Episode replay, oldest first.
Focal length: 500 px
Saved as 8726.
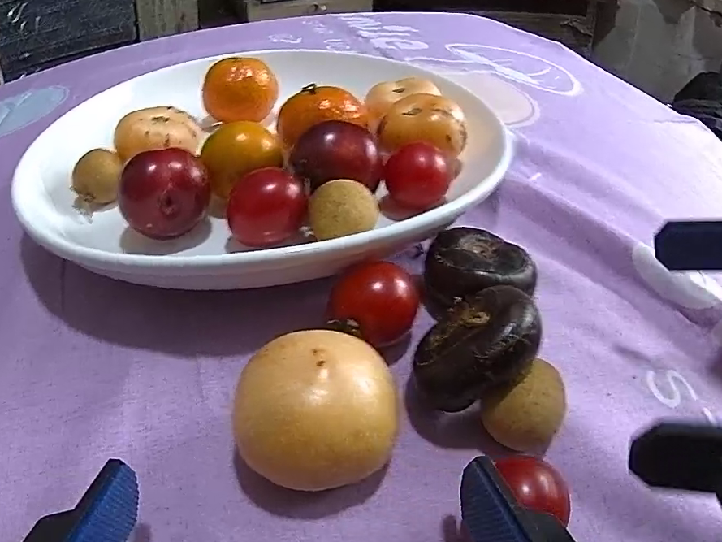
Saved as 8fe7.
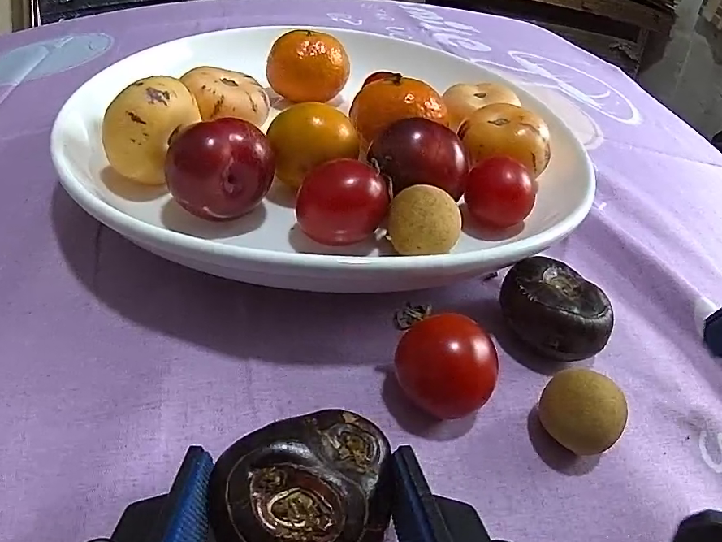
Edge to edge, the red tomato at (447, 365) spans 0.030 meters.
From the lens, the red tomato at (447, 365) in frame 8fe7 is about 0.134 meters away.
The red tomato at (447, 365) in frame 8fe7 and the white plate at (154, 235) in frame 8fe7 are 0.091 meters apart.
